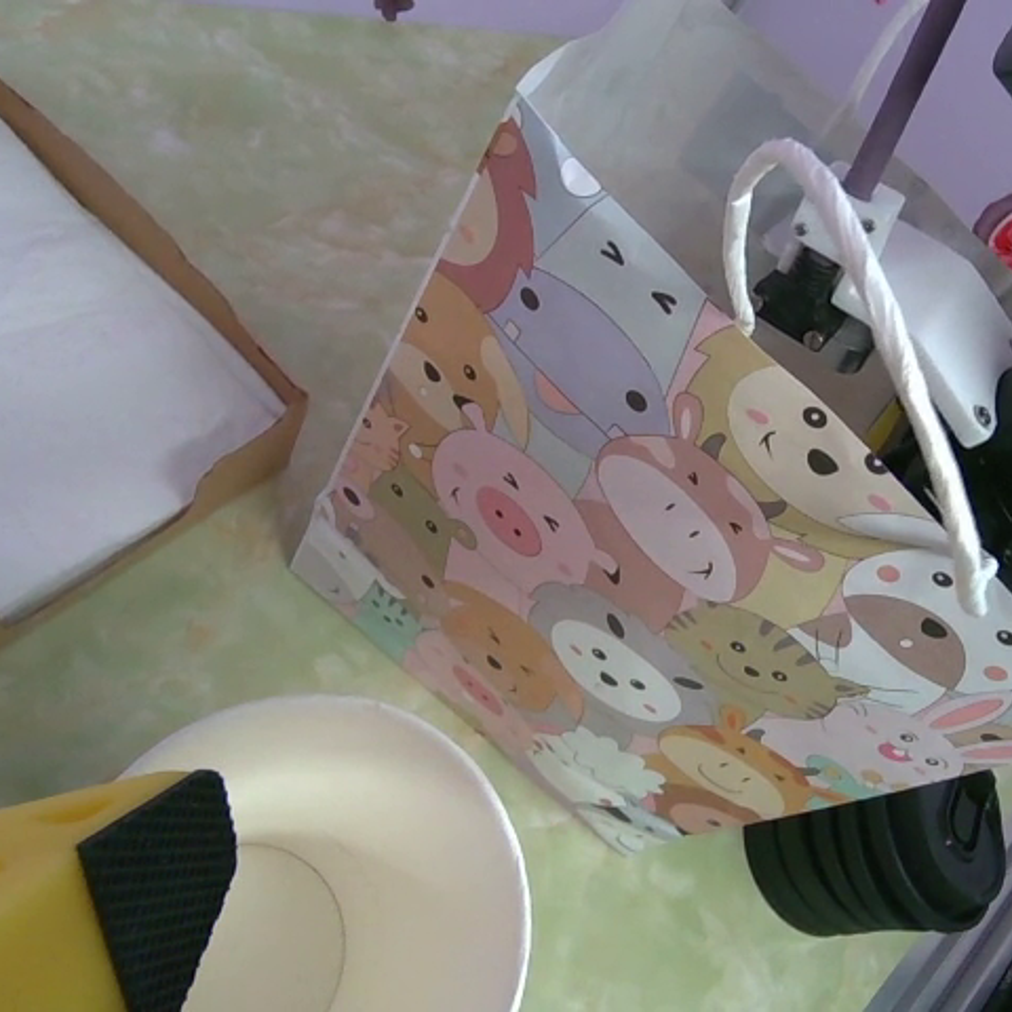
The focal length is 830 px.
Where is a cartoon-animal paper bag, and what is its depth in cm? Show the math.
Location: (597, 517)
Edge pixels: (412, 310), (940, 779)
Size in pixels = √((940 − 412)² + (779 − 310)²) = 706 px
True size ≈ 19.8 cm
Distance = focal length × true size / size in pixels = 830 × 19.8 / 706 = 23.3 cm
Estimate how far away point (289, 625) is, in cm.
36.8
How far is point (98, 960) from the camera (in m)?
0.074
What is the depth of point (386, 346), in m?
0.466
